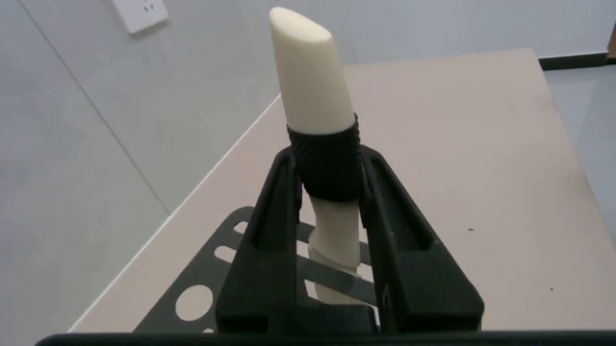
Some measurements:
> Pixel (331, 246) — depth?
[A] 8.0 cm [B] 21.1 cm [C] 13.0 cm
[C]
